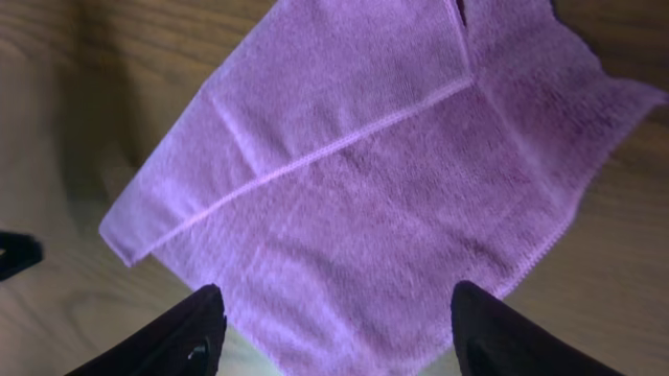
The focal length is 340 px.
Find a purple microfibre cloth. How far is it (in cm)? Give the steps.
Position in the image: (366, 178)
Endpoints: (232, 53), (525, 275)
Size in the image = √((525 - 232)² + (275 - 53)²) = 368 px
True size ≈ 22.4 cm
Distance = focal length · true size / size in the image = 340 · 22.4 / 368 = 20.7 cm
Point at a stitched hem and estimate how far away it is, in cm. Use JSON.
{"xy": [347, 140], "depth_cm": 20.6}
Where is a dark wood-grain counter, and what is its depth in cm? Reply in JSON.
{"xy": [42, 63], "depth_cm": 29.4}
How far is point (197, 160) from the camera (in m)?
0.244
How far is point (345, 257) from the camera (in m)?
0.215
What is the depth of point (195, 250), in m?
0.252
